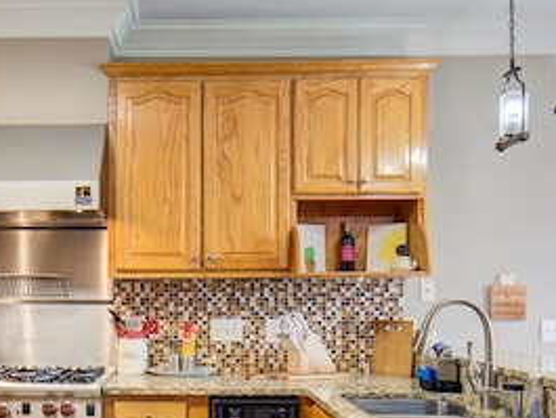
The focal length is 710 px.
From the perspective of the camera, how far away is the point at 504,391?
2.50 metres

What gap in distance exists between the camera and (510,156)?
12.7ft

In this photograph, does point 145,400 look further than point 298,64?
No

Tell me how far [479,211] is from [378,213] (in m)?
0.54

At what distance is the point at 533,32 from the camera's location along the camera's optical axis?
153 inches

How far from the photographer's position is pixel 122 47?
3608 mm

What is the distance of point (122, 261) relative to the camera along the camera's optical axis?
3.29 meters

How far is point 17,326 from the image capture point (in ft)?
11.3

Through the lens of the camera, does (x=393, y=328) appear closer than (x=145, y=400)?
No

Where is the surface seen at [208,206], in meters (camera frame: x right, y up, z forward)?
(-0.34, 0.01, 3.36)

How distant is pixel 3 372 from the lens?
3.10 meters

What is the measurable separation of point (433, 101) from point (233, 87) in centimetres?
108

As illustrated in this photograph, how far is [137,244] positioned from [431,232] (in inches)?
60.1

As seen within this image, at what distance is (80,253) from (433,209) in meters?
1.82

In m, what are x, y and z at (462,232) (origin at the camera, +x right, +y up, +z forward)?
(0.93, -0.13, 3.83)

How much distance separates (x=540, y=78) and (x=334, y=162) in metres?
1.23

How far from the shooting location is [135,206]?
131 inches

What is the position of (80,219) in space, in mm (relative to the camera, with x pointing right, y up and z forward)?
(-970, -51, 3387)

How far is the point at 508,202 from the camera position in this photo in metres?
3.87

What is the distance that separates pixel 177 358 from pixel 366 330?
0.98 m

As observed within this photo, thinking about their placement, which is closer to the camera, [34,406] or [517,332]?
[34,406]
